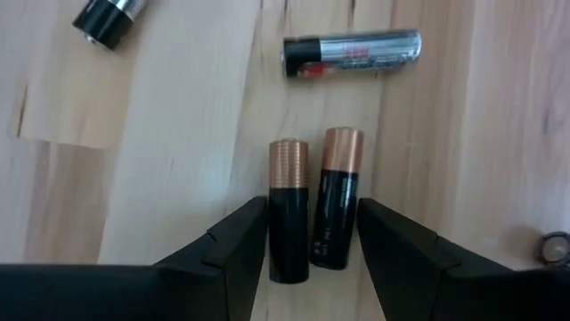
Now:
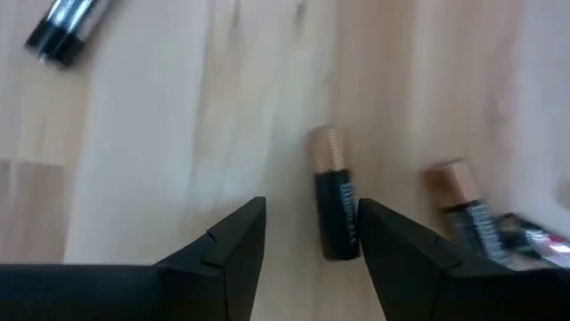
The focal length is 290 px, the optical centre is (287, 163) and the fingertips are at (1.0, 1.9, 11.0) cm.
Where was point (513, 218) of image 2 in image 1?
[561, 238]
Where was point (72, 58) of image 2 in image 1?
[119, 38]
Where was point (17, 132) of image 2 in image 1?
[57, 112]
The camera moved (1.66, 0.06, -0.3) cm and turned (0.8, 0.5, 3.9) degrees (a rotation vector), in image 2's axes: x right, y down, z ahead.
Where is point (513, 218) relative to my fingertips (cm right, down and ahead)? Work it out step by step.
In image 1: (561, 238)
Lens distortion: small
Without the rotation = (561, 238) rotated by (-0.8, -0.5, -3.9) degrees = (562, 223)
Parallax in x = 562 - 513 = 49 px
Pixels from centre = 562 - 287 = 275 px
Depth = (focal length * move right - pixels from centre * move ahead) / parallax = (290 * 1.66 - 275 * (-0.3)) / 49 = (481.4 - (-82.5)) / 49 = 563.9 / 49 = 11.5 cm
Right of the camera = (x - centre x) * depth / focal length = (513 - 287) * 11.5 / 290 = 9.0 cm
Down from the camera = (y - centre y) * depth / focal length = (218 - 163) * 11.5 / 290 = 2.2 cm
From the fingertips = (right, down, depth) - fingertips = (9.0, 2.2, 11.5) - (1.0, 1.9, 11.0) = (8.0, 0.3, 0.5) cm
If I closed now, would that point be between the fingertips? no
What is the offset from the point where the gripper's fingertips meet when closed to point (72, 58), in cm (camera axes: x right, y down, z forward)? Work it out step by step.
In image 1: (119, 38)
Lens distortion: small
Without the rotation = (119, 38) rotated by (-0.8, -0.5, -3.9) degrees = (109, 54)
Parallax in x = 109 - 72 = 37 px
Pixels from centre = 109 - 287 = -178 px
Depth = (focal length * move right - pixels from centre * move ahead) / parallax = (290 * 1.66 - (-178) * (-0.3)) / 37 = (481.4 - 53.4) / 37 = 428 / 37 = 11.6 cm
Right of the camera = (x - centre x) * depth / focal length = (72 - 287) * 11.6 / 290 = -8.6 cm
Down from the camera = (y - centre y) * depth / focal length = (58 - 163) * 11.6 / 290 = -4.2 cm
From the fingertips = (right, down, depth) - fingertips = (-8.6, -4.2, 11.6) - (1.0, 1.9, 11.0) = (-9.6, -6.1, 0.6) cm
If I closed now, would that point be between the fingertips? no
